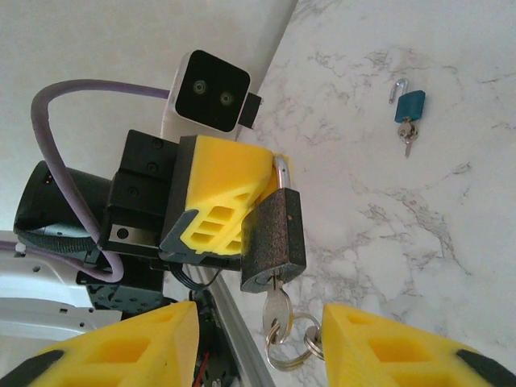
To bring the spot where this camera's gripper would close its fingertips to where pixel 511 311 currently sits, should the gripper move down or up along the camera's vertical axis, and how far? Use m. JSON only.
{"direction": "down", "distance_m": 0.033}

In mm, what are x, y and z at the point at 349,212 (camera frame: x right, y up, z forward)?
(94, -17, 324)

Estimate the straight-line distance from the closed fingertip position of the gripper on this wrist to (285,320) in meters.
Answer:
0.009

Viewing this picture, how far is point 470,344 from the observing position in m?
0.20

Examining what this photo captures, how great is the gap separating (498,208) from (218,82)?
7.90 inches

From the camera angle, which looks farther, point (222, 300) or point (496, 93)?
point (222, 300)

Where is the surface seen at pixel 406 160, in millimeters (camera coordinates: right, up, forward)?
(133, 33, 284)

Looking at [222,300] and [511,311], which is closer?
[511,311]

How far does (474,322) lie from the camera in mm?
202

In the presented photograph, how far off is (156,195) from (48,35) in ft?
1.77

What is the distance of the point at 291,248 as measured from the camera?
9.7 cm

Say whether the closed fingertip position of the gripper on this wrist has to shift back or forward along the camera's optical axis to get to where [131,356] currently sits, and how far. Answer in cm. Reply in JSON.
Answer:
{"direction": "back", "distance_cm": 2.1}

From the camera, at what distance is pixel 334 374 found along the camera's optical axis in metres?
0.08

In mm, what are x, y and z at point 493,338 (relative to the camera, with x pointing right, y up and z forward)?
(143, -86, 191)

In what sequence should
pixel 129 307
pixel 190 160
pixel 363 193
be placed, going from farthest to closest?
pixel 363 193
pixel 129 307
pixel 190 160

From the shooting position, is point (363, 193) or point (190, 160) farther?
point (363, 193)

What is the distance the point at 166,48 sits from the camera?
612 millimetres

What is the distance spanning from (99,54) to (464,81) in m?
0.58

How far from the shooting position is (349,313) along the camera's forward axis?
0.08m

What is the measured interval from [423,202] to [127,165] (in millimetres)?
224

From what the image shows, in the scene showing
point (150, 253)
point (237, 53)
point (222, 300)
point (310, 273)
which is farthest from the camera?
point (237, 53)

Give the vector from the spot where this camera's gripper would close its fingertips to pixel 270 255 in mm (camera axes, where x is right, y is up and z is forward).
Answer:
(3, 17, 9)

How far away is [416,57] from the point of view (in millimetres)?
310

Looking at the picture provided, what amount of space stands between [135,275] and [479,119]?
30.4 centimetres

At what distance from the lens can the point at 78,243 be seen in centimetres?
22.3

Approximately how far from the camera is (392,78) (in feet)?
1.08

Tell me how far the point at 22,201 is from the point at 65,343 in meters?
0.18
